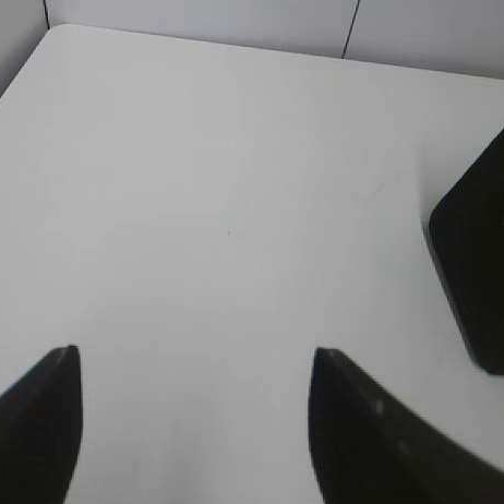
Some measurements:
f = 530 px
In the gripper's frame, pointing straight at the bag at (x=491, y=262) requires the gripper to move down.
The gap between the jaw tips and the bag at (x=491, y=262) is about 12.8 in.
